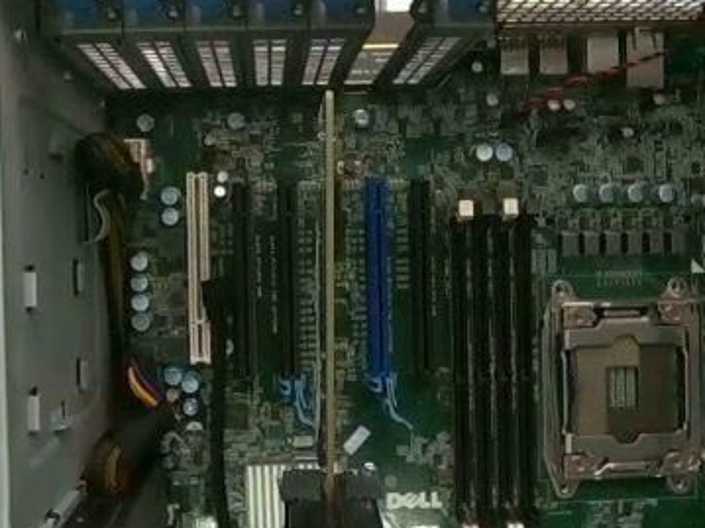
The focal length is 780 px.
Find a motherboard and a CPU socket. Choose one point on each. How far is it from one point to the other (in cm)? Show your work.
Motherboard: pixel (546, 342), depth ≈ 36.3 cm
CPU socket: pixel (621, 364), depth ≈ 36.3 cm
Gap in the image plane ≈ 3.7 cm
Depth gap = 36.3 − 36.3 = 0.0 cm
Distance = √(gap in the image plane² + depth gap²) = √(3.7² + 0.0²) = 3.7 cm
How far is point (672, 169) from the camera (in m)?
0.37
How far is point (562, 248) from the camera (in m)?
0.36
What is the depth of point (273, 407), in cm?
36.1
